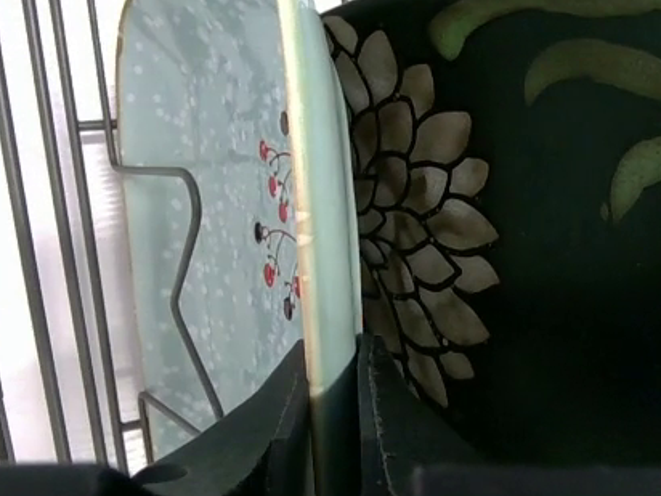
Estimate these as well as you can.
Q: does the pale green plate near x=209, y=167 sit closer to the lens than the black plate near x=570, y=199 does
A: no
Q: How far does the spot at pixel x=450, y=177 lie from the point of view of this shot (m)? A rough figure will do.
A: About 0.15 meters.
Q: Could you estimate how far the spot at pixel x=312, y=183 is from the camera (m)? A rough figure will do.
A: Looks like 0.11 meters.
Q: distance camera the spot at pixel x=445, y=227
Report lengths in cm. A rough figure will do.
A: It's about 16 centimeters away.
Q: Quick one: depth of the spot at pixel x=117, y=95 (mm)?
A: 200 millimeters, roughly.
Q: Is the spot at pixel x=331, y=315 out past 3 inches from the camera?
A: yes
